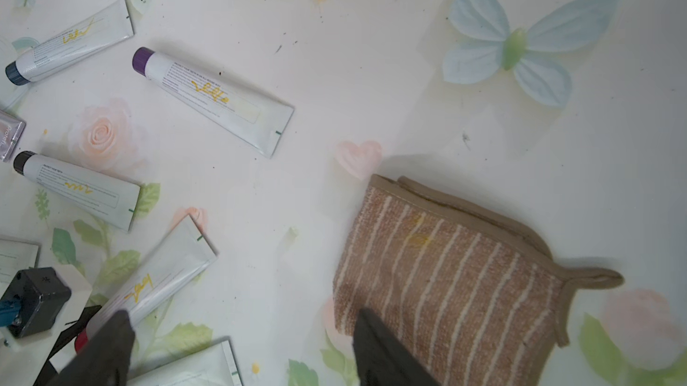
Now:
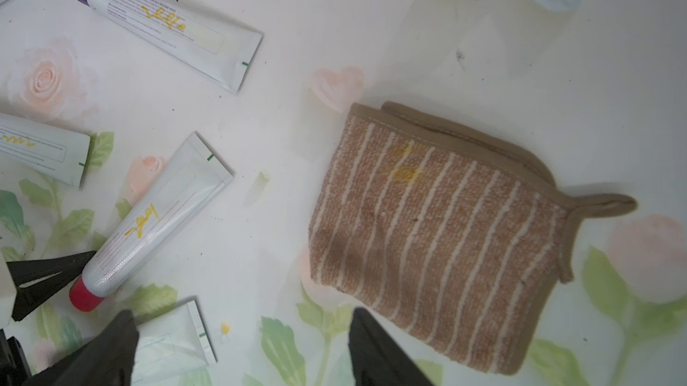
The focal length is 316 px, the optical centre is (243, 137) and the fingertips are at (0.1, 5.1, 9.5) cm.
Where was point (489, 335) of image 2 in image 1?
out of view
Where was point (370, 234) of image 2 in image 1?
[387, 291]
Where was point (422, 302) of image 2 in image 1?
[434, 356]
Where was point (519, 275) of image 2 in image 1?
[521, 337]
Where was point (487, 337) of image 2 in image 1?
out of view
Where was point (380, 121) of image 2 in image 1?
[396, 194]
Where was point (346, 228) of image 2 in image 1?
[366, 284]
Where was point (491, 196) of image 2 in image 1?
[493, 265]
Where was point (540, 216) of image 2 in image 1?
[538, 285]
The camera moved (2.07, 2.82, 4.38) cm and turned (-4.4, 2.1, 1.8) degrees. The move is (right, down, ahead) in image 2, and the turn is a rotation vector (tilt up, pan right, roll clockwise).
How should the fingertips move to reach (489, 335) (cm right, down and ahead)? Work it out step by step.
In image 1: out of view, so can't triangulate
Depth ≈ 19.5 cm
Right of the camera ≈ 15.3 cm
Down from the camera ≈ 11.4 cm
Offset = (right, down, depth) - fingertips = (15.3, 11.4, 19.5) - (0.1, 5.1, 9.5) = (15.2, 6.3, 10.0) cm
Is that point where the fingertips would close? no
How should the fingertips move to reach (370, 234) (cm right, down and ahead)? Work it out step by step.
In image 1: (387, 291)
Lens distortion: small, but non-square pixels can throw off triangulation
Depth ≈ 21.6 cm
Right of the camera ≈ 8.7 cm
Down from the camera ≈ 6.2 cm
Offset = (right, down, depth) - fingertips = (8.7, 6.2, 21.6) - (0.1, 5.1, 9.5) = (8.6, 1.1, 12.1) cm
Is that point where the fingertips would close? no
